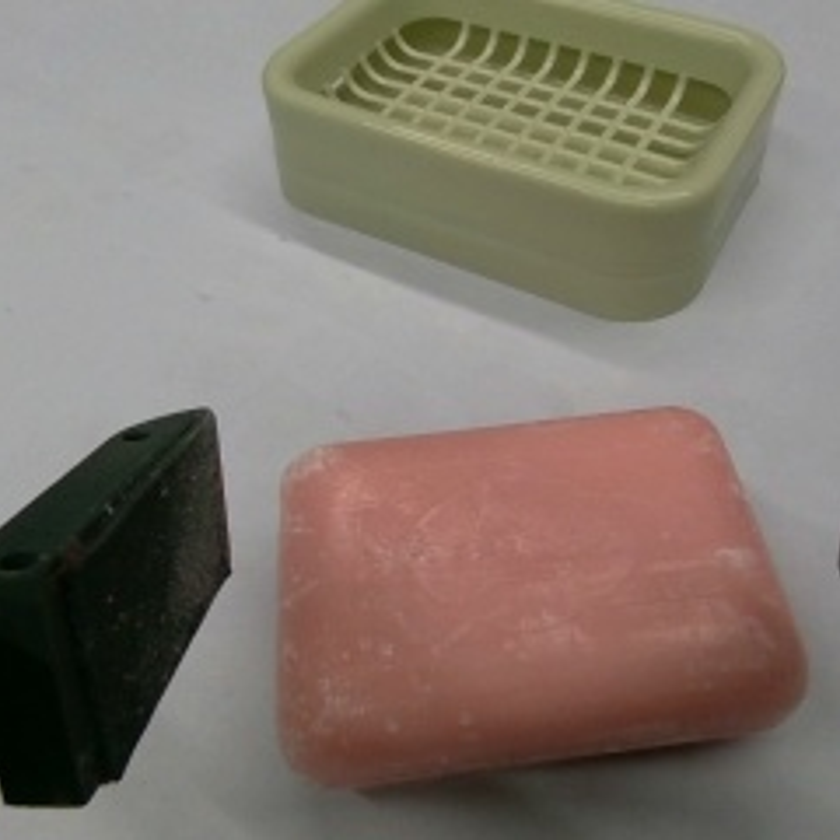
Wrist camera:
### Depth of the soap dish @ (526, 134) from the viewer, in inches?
about 7.9 inches

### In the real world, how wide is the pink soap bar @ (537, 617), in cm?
about 5.1 centimetres

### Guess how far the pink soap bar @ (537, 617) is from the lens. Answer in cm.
about 10.9 centimetres

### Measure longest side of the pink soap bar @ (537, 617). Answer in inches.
about 2.8 inches

